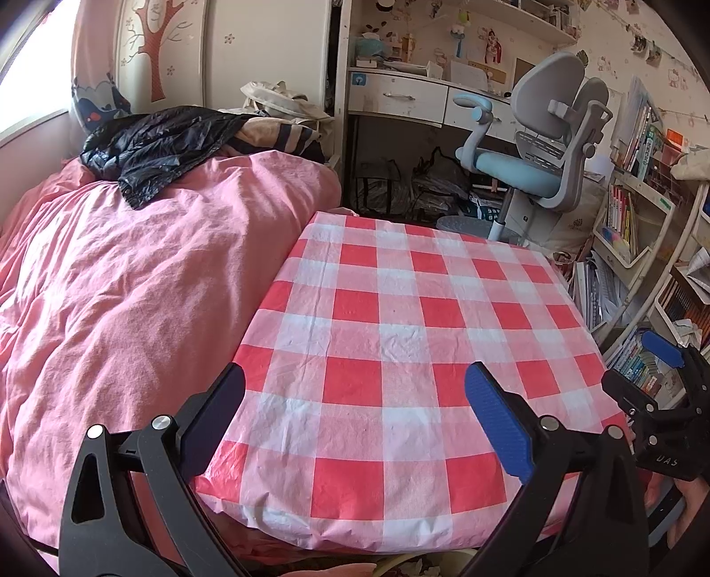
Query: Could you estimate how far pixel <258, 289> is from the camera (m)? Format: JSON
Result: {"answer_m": 0.334}
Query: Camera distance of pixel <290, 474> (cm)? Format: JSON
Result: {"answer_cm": 17.5}
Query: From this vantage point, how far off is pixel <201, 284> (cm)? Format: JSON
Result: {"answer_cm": 28.4}
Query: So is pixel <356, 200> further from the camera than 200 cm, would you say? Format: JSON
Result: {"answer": false}
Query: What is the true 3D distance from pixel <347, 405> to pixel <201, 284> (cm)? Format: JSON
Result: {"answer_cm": 21.2}
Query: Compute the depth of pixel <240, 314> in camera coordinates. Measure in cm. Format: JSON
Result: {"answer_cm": 29.6}
